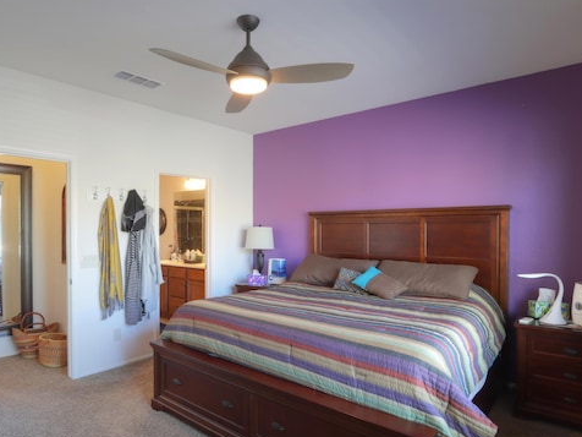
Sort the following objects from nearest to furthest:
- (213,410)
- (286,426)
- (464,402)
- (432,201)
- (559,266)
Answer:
(464,402)
(286,426)
(213,410)
(559,266)
(432,201)

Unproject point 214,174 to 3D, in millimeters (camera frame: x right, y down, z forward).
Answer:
(-944, -535, 4899)

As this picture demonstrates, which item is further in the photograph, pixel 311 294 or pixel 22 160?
pixel 22 160

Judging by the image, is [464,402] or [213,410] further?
[213,410]

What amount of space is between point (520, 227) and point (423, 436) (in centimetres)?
244

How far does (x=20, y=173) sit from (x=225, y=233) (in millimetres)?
2445

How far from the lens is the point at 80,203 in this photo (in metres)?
3.63

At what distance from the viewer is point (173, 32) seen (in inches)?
104

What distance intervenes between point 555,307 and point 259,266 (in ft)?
10.1

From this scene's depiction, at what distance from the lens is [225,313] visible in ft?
8.88

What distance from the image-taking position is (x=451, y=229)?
3842 mm

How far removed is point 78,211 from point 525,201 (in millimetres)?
3946

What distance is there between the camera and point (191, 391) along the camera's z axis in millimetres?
2698

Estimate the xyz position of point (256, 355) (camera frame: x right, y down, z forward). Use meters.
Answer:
(-0.21, 0.83, 2.38)

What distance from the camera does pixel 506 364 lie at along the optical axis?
11.6 feet

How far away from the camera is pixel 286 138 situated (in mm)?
5106

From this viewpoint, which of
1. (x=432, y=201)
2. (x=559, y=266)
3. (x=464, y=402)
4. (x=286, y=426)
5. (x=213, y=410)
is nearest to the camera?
(x=464, y=402)

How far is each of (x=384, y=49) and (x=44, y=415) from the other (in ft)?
11.9

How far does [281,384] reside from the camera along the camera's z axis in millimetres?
2208

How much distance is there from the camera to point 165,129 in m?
4.32

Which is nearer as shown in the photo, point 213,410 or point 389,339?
point 389,339

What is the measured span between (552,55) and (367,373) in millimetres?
2785

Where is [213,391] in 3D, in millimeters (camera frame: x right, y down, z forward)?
(-509, 1126, 2553)
